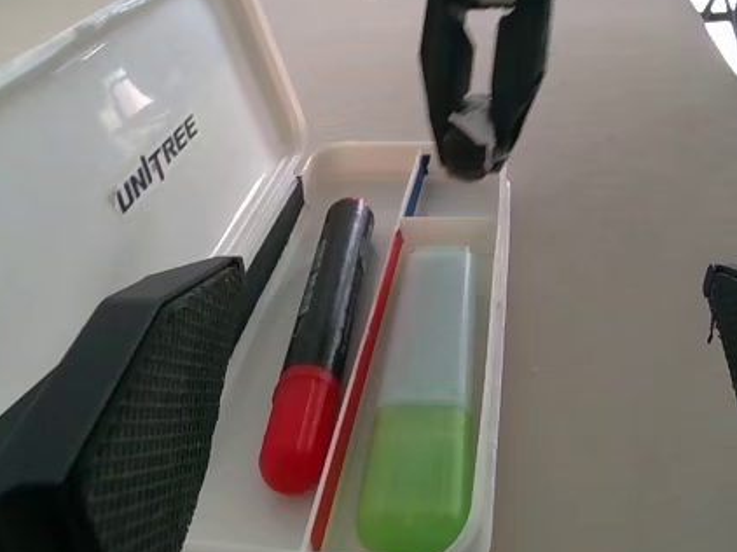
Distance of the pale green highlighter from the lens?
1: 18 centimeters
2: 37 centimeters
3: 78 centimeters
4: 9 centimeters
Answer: 1
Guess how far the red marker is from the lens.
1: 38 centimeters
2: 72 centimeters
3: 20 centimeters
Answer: 3
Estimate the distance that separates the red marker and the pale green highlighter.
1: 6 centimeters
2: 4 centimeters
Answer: 2
